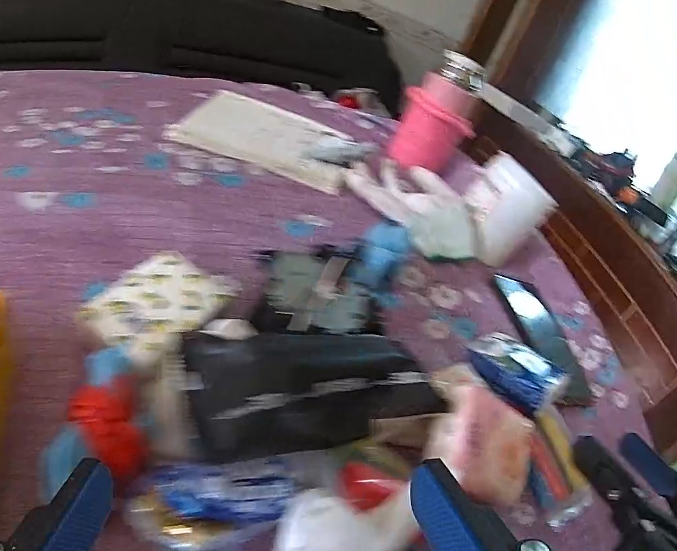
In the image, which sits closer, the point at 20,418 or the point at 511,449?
the point at 20,418

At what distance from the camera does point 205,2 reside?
1.165 meters

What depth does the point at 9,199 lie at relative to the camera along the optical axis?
9.66 inches

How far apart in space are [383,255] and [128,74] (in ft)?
1.592

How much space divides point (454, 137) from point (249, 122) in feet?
0.889

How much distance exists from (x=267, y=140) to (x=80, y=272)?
29.7 cm

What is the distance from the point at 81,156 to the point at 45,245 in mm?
144

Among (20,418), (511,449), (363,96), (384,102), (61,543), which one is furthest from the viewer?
(384,102)

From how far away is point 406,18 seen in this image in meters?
1.574

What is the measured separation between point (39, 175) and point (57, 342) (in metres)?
0.188

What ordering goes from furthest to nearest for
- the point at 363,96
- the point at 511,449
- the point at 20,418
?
the point at 363,96, the point at 511,449, the point at 20,418

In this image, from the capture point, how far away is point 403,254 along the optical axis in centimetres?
31.9

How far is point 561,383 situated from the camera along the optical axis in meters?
0.284

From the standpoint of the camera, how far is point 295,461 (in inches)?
6.74

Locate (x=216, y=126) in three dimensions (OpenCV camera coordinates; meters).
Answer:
(-0.134, -0.178, 0.454)

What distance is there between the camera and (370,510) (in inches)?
6.05

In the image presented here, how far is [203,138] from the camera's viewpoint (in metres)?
0.418

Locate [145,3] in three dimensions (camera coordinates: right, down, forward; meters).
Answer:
(-0.572, -0.946, 1.081)

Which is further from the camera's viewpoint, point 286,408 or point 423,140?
point 423,140

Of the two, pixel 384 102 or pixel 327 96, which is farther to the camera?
pixel 384 102

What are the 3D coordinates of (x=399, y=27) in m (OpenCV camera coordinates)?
(0.307, -1.082, 1.595)

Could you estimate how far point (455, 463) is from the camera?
0.622ft

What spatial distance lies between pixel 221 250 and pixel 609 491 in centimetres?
28.7
